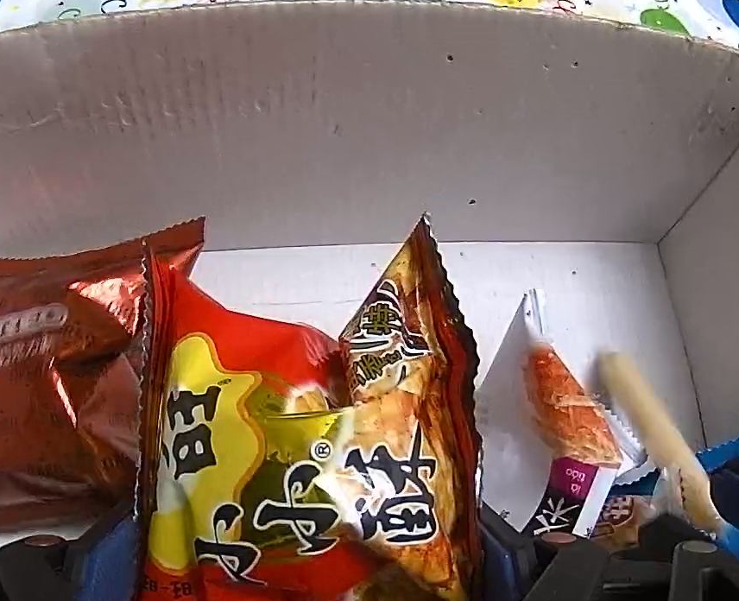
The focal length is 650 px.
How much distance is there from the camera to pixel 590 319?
0.791 ft

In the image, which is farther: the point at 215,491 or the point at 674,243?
the point at 674,243

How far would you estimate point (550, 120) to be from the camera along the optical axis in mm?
191

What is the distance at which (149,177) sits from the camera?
0.192 meters

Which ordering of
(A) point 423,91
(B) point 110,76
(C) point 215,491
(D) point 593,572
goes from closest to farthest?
(D) point 593,572
(C) point 215,491
(B) point 110,76
(A) point 423,91

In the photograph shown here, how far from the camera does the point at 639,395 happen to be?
0.708 feet

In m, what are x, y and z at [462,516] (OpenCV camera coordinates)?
(0.018, 0.039, 0.113)

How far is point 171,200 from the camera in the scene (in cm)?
20.4

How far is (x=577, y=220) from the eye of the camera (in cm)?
24.2

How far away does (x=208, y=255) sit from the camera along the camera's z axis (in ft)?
0.763

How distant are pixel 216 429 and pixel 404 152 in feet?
0.385

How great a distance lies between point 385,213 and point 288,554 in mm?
143

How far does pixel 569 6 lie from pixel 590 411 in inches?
10.40

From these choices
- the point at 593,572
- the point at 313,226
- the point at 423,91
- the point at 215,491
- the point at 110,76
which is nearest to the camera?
the point at 593,572

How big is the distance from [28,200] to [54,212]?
0.034ft

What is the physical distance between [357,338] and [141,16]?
0.095 meters

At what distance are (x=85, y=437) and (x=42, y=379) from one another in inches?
0.77

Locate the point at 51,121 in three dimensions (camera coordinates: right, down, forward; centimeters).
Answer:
(-8.9, -5.3, 16.3)

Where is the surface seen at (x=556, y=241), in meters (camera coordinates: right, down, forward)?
(0.075, -0.024, 0.253)

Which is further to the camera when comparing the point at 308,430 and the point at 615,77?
the point at 615,77

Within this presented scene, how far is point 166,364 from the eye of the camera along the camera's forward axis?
0.123 metres

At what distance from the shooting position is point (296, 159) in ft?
0.642

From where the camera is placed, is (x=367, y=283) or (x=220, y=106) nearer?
(x=220, y=106)
